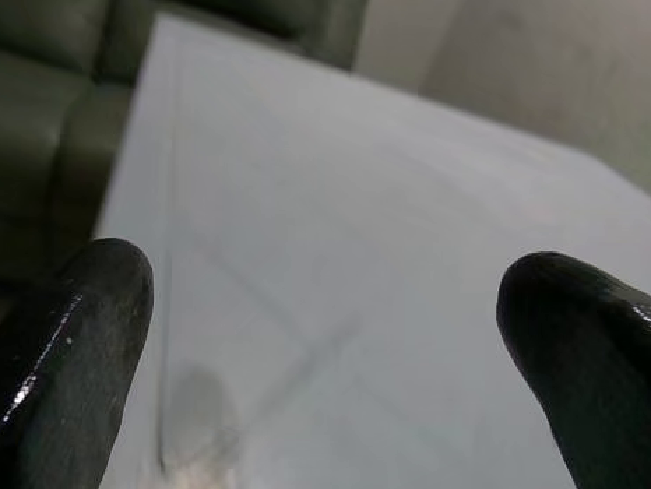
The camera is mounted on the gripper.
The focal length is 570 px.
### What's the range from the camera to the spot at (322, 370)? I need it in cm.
Approximately 22.3 centimeters.

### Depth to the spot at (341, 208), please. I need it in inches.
Approximately 14.7 inches.

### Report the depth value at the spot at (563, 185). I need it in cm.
Approximately 69.5 centimeters.

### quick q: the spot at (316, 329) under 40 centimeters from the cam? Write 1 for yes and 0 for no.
1

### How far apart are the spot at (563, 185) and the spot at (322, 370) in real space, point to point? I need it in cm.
Approximately 56.6 centimeters.

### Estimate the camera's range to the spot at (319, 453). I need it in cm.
Approximately 18.7 centimeters.

